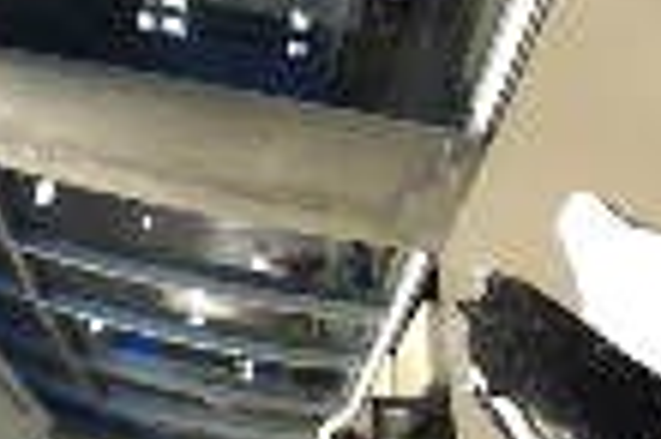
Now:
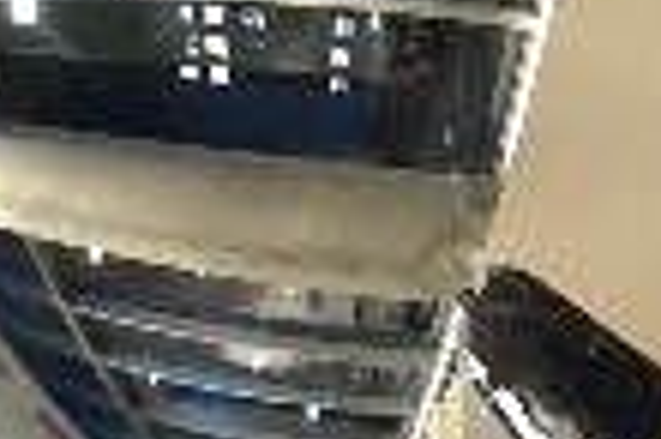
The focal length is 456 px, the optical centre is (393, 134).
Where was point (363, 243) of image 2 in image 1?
[329, 184]
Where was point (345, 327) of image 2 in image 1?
[295, 277]
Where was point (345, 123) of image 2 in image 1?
[308, 68]
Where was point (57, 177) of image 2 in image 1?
[19, 101]
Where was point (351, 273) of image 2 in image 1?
[315, 212]
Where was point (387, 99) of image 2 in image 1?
[353, 49]
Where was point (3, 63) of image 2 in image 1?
out of view
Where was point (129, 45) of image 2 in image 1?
out of view
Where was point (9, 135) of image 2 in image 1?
out of view
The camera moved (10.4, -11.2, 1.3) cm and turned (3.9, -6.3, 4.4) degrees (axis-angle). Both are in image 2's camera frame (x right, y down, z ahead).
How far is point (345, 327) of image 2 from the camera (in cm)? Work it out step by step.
In image 1: (295, 277)
Lens distortion: too large to triangulate
Depth ≈ 361.9 cm
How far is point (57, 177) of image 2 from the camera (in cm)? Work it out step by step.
In image 1: (19, 101)
Lens distortion: too large to triangulate
Depth ≈ 184.1 cm
